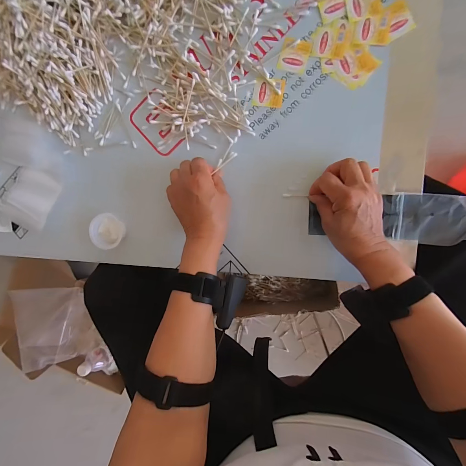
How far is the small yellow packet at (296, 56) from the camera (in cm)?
36.0
